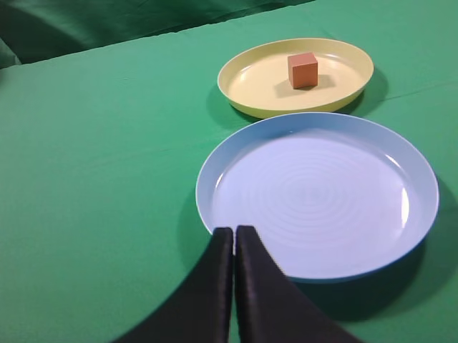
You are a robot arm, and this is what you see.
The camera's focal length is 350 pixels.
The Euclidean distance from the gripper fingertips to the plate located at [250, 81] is 40.1 cm.
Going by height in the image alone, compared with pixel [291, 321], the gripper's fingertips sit higher.
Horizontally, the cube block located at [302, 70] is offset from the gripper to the right.
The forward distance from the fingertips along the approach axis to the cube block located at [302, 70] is 36.2 cm.
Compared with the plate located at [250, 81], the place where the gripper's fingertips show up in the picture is lower.
